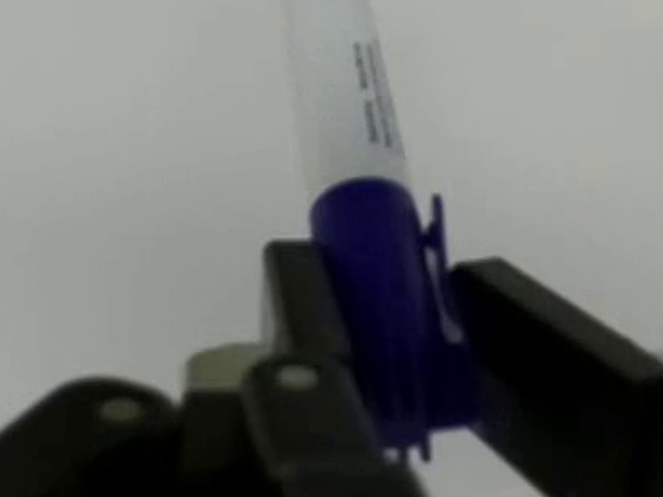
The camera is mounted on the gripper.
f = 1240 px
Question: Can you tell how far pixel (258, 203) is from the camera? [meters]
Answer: Roughly 0.418 metres.

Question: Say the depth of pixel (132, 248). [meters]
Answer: About 0.424 metres from the camera.

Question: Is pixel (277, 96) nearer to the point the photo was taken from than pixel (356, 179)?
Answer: No.

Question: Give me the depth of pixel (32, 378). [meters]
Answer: I'd estimate 0.442 metres.

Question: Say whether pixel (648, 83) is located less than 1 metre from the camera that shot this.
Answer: Yes.

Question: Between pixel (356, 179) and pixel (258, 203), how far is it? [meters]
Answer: approx 0.242 metres

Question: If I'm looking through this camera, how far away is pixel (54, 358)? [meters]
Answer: Roughly 0.439 metres from the viewpoint.

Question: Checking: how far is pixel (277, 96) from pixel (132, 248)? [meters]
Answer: Looks like 0.074 metres.

